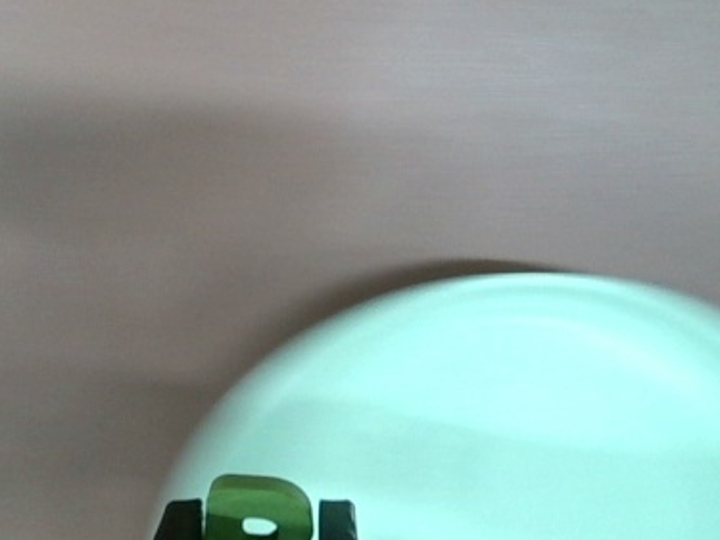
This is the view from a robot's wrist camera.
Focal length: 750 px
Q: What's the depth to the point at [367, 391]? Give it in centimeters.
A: About 21.6 cm
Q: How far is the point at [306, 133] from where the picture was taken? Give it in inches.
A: About 8.2 in
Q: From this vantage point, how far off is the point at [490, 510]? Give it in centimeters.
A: About 22.7 cm
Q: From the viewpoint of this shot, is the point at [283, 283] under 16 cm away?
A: No
